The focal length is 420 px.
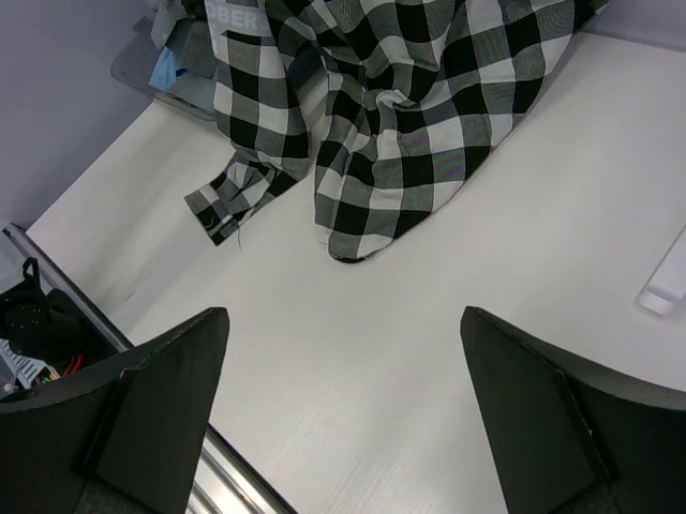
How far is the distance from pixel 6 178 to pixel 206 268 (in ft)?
1.340

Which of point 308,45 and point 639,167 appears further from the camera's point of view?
point 308,45

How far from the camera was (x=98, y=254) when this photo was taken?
635 mm

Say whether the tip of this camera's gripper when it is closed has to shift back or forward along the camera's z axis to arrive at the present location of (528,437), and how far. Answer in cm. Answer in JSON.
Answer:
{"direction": "back", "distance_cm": 5.3}

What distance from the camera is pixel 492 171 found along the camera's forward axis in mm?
517

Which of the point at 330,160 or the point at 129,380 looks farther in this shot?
the point at 330,160

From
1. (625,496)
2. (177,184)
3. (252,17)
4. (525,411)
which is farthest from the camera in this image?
(177,184)

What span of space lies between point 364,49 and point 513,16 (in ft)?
0.596

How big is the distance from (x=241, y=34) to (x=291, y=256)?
0.854ft

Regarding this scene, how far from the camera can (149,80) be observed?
0.728 m

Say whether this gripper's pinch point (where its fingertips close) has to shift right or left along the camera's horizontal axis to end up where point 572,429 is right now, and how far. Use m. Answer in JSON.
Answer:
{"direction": "right", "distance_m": 0.044}

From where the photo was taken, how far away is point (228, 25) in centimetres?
45.1

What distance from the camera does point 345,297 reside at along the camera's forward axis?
0.496m

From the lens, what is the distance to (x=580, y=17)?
49.1 cm

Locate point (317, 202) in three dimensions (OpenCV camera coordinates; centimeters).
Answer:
(-3.8, -7.6, 54.3)

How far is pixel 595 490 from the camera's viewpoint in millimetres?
71

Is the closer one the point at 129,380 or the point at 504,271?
the point at 129,380

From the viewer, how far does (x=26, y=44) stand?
24.07 inches

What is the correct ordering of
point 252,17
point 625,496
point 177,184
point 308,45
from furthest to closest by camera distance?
point 177,184
point 308,45
point 252,17
point 625,496

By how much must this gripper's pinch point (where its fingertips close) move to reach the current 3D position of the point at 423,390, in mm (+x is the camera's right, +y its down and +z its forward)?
(80, 112, 280)

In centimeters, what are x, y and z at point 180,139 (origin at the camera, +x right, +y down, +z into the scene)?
(-27.9, -20.4, 69.8)

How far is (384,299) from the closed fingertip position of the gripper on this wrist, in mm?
337

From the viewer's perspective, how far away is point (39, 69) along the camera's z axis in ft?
2.089

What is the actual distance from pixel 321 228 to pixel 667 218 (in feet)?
1.256

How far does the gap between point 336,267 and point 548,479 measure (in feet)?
1.427

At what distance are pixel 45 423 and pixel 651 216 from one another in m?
0.537

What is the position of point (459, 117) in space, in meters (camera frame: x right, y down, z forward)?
(0.134, -0.173, 0.502)
